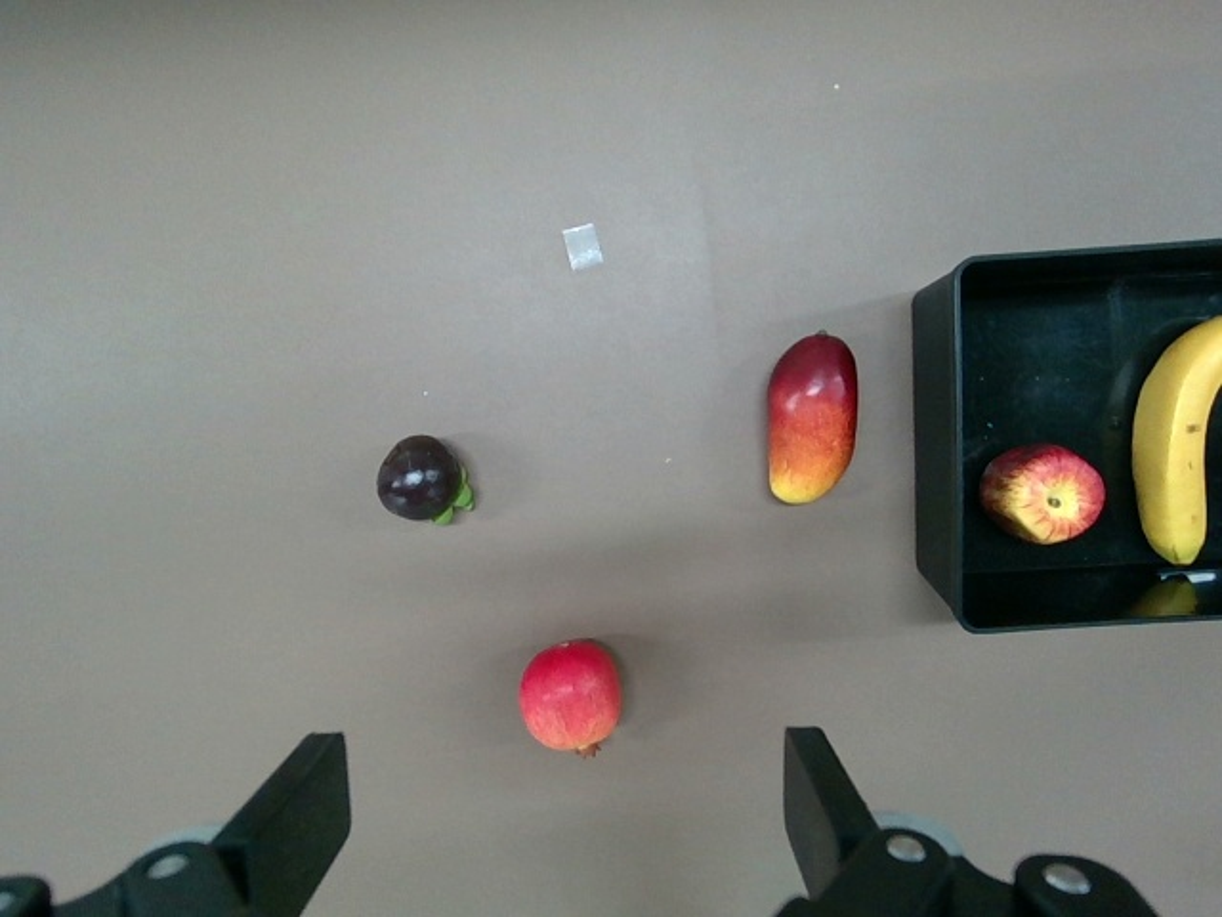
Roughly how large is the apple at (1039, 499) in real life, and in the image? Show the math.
Physical size ~ 6.7 cm
Edge pixels: (1020, 538), (1064, 449)
Apparent size = sqrt((1064 - 1020)**2 + (538 - 449)**2) = 99 px
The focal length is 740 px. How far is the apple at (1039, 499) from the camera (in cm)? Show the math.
Distance = focal length * physical size / apparent size = 740 * 6.7 / 99 = 50.1 cm
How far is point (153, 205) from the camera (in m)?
0.555
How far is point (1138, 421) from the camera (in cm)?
54.7
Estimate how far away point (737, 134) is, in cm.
53.5
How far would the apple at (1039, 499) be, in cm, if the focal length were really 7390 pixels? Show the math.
Distance = focal length * physical size / apparent size = 7390 * 6.7 / 99 = 500.1 cm
